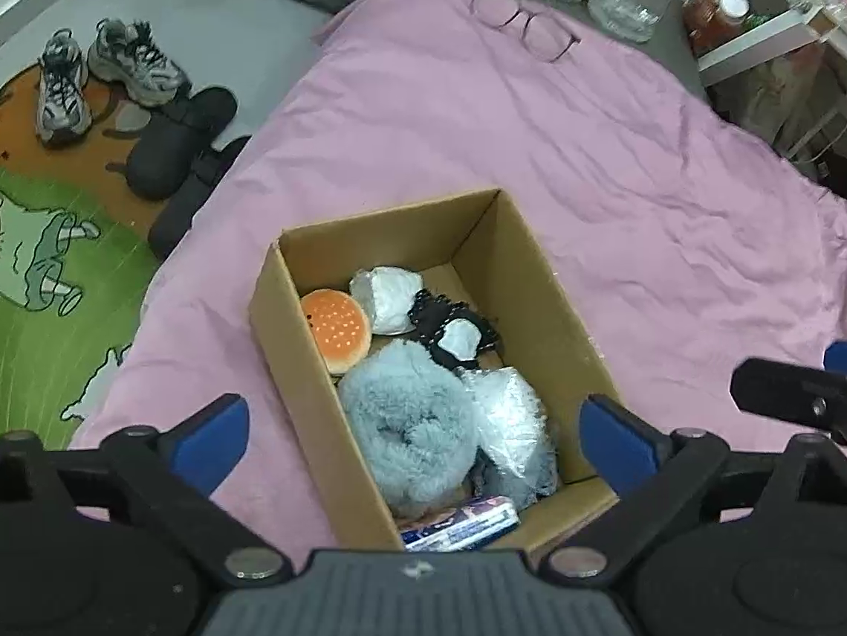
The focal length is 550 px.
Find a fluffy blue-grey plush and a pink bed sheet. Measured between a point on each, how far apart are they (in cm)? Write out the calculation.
Fluffy blue-grey plush: at (411, 415), depth ≈ 29.1 cm
Pink bed sheet: at (692, 251), depth ≈ 51.9 cm
Offset in the image plane ≈ 30.1 cm
Depth offset = 51.9 - 29.1 = 22.8 cm
Straight-line distance = √(offset in the image plane² + depth offset²) = √(30.1² + 22.8²) = 37.8 cm
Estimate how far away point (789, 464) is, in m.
0.074
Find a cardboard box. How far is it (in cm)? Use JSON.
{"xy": [469, 244], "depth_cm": 39.6}
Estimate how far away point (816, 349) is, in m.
0.508
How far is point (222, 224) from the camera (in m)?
0.387
